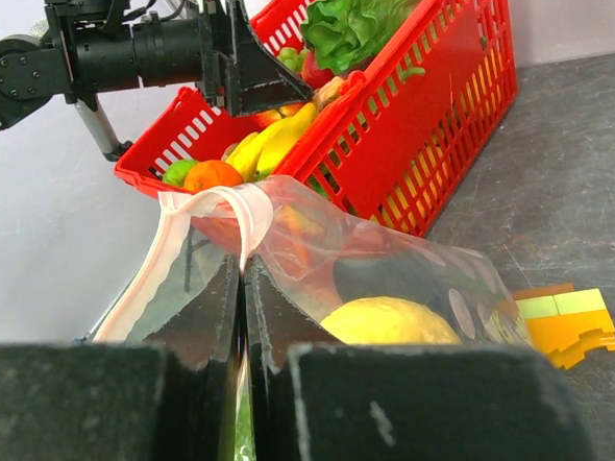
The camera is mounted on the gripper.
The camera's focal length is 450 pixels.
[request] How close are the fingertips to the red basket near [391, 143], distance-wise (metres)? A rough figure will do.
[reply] 0.33 m
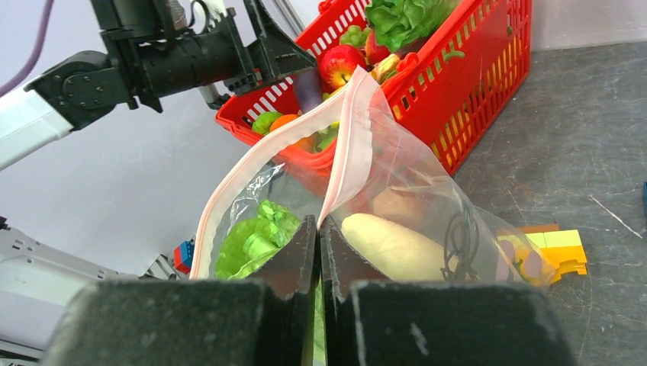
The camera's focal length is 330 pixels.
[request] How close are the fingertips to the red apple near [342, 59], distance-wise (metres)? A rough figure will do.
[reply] 0.43 m
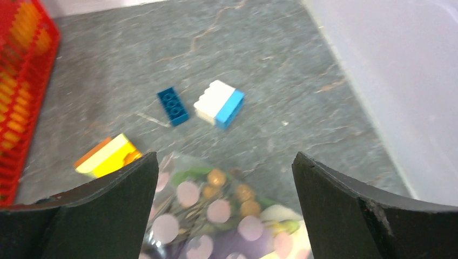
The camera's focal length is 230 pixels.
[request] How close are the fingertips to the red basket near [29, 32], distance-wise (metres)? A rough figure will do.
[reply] 0.45 m
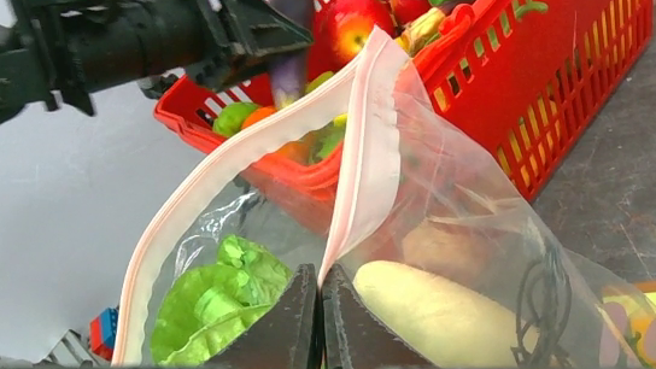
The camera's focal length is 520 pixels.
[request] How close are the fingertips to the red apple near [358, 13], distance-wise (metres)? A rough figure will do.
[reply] 0.43 m
